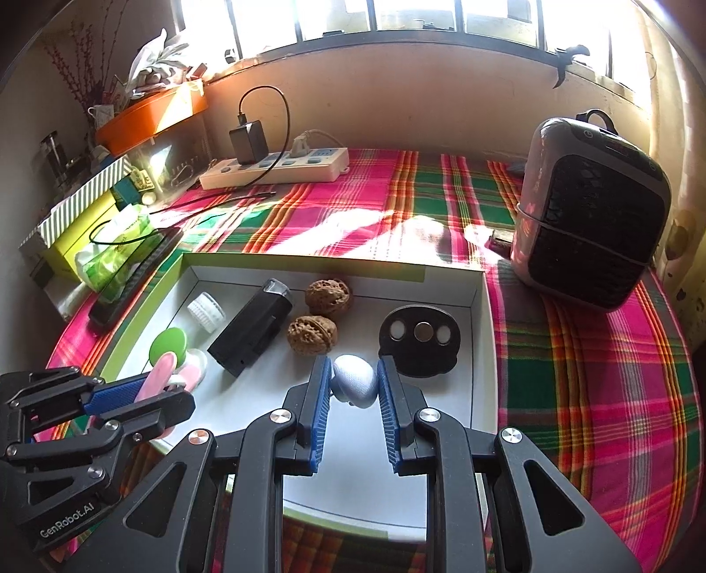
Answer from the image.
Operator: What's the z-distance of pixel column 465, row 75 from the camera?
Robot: Looks like 29.0 cm.
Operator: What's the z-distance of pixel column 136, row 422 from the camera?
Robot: Looks like 8.2 cm.
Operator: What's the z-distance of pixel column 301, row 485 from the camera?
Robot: Looks like 11.4 cm.
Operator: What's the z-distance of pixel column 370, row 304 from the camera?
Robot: Looks like 18.7 cm.
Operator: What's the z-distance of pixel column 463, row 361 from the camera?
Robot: Looks like 15.0 cm.
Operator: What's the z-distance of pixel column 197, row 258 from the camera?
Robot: Looks like 20.6 cm.
